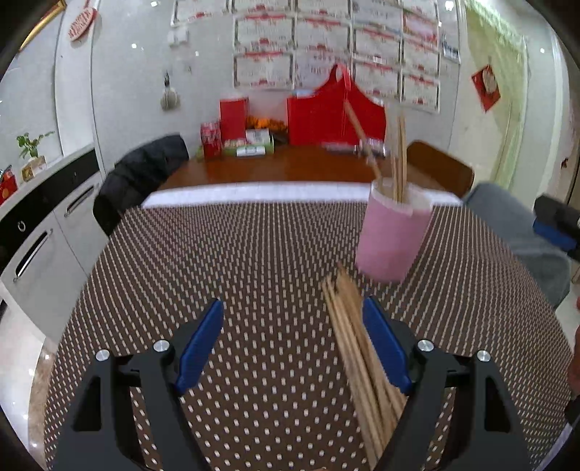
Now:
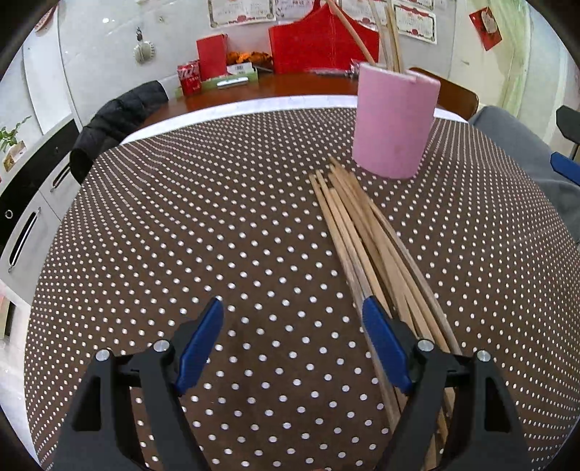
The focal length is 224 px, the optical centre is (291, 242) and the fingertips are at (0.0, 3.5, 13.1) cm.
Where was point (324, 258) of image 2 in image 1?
[328, 350]
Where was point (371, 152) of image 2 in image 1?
[371, 263]
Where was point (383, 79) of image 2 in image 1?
[385, 212]
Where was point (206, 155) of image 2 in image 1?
[228, 240]
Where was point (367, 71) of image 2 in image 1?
[373, 202]
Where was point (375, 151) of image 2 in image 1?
[373, 265]
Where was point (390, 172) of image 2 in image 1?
[384, 276]
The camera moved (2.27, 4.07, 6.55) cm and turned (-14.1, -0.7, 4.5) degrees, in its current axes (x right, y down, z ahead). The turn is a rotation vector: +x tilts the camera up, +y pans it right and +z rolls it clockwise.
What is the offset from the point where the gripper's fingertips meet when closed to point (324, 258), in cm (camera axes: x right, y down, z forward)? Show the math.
In image 1: (328, 350)
Lens distortion: too large to triangulate
Depth by eye ~ 15.2 cm
Right of the camera = (x - centre x) * depth / focal length = (324 - 291) * 15.2 / 224 = 2.2 cm
Down from the camera = (y - centre y) * depth / focal length = (258 - 242) * 15.2 / 224 = 1.1 cm
From the fingertips = (right, down, depth) - fingertips = (2.2, 1.1, 15.2) - (0.0, 3.5, 13.1) = (2.2, -2.4, 2.1) cm
Is that point where the fingertips would close? no
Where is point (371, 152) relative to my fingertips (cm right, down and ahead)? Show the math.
In image 1: (371, 263)
Lens distortion: too large to triangulate
Depth by eye ~ 19.9 cm
Right of the camera ~ 7.9 cm
Down from the camera ~ -8.9 cm
From the fingertips = (right, down, depth) - fingertips = (7.9, -8.9, 19.9) - (0.0, 3.5, 13.1) = (7.9, -12.4, 6.8) cm
Is that point where the fingertips would close? no
